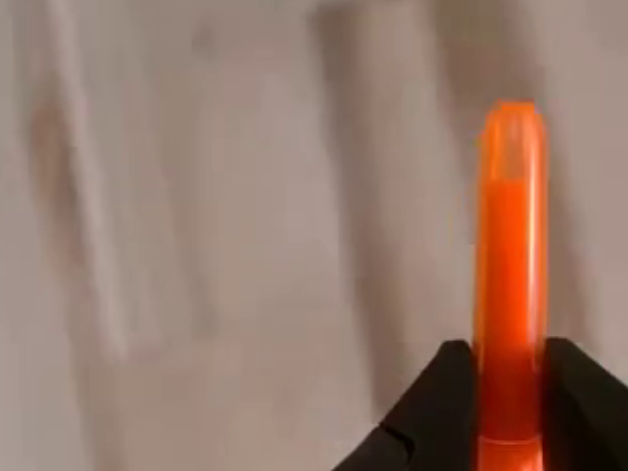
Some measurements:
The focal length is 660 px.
[request] Of the spot at pixel (243, 278) and the marker at (510, 235), which is a longer way from the camera? Reply in plain English.
[reply] The spot at pixel (243, 278), by depth.
[request] Estimate how far from the lens the spot at pixel (223, 239) is. Reply in plain English.
[reply] 245mm, roughly.
[request] Am I right that the spot at pixel (88, 382) is closer to the camera than the spot at pixel (494, 455), or not?
[reply] no
[request] From the camera, how far is the spot at pixel (119, 270)? Reply in plain English.
[reply] I'd estimate 247mm.
[request] Depth of the spot at pixel (425, 123) from the viewer? Reply in plain English.
[reply] I'd say 242mm.
[request] What distance is the spot at pixel (604, 37) from the camera at? Reply in plain English.
[reply] Roughly 239mm.
[request] Judging from the image, how far is the spot at pixel (243, 278) from the spot at pixel (119, 270)? Reply in plain English.
[reply] roughly 42mm
